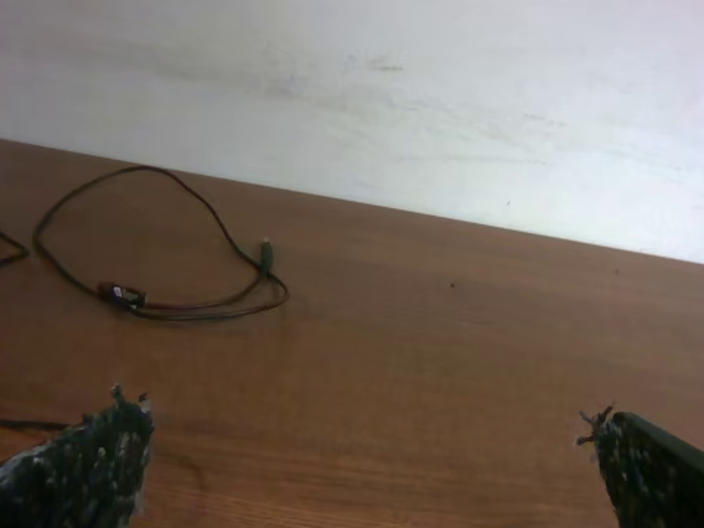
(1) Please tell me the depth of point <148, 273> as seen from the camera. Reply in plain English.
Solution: The camera is 16.5 inches from point <148, 273>.
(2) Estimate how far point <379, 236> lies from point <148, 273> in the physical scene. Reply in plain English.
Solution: They're about 9.4 inches apart.
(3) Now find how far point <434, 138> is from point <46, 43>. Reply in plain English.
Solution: My estimate is 18.7 inches.
